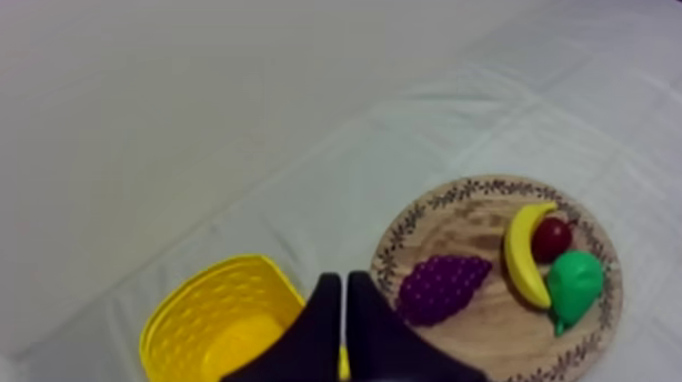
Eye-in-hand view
Kindly provide the distance between the spot at pixel column 158, row 331 and the spot at pixel column 675, row 29. (Unit: inches)
49.6
What is the range offset of the spot at pixel column 320, row 202 behind the spot at pixel column 158, row 331? (Unit: inches)
8.2
How far does the camera sit from the spot at pixel column 8, row 297? (Unit: inches)
20.4
Tell me the distance from the viewpoint to the spot at pixel column 531, row 323. (Unit: inches)
18.1
